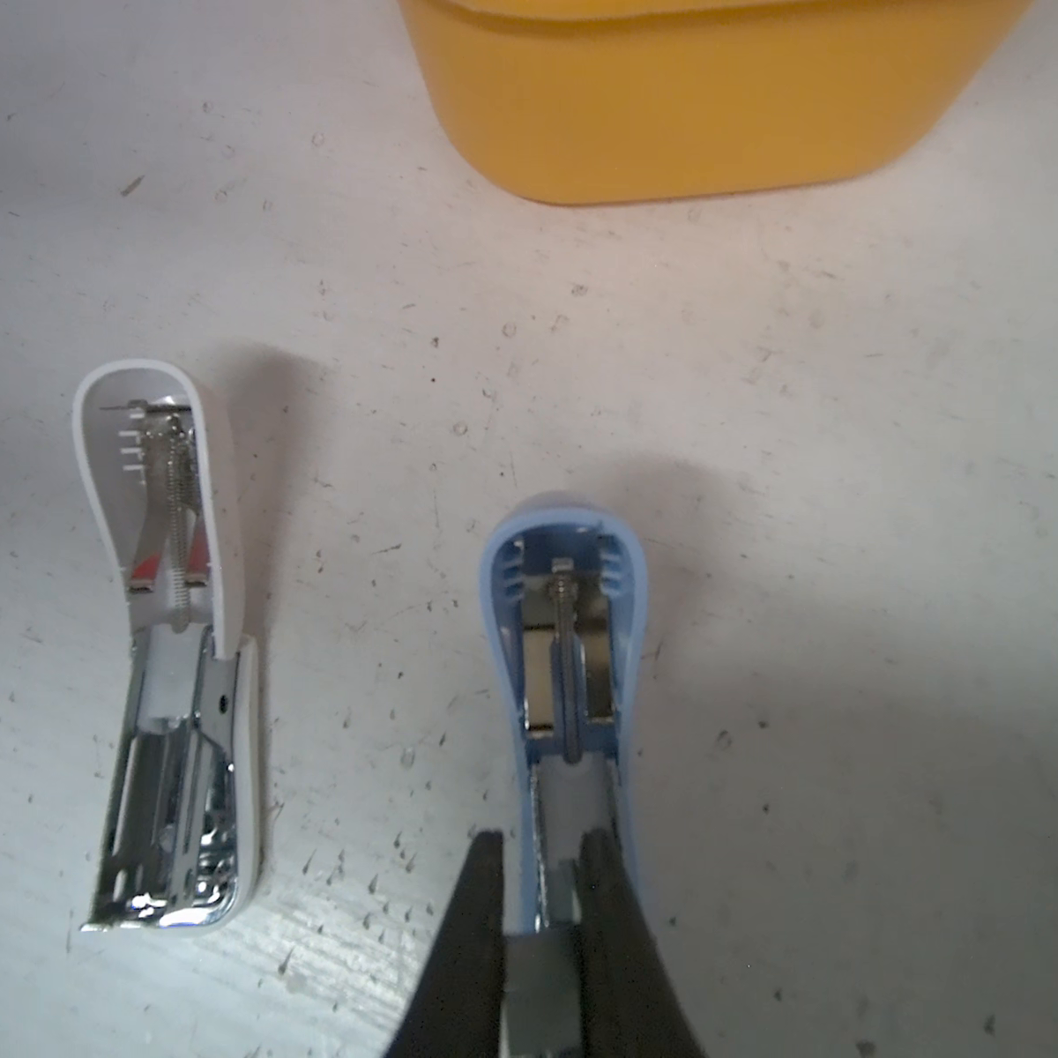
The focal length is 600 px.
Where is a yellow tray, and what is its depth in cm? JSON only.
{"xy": [594, 100], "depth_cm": 12.4}
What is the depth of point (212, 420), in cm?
12.4
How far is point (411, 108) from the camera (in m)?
0.18
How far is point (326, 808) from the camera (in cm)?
13.5
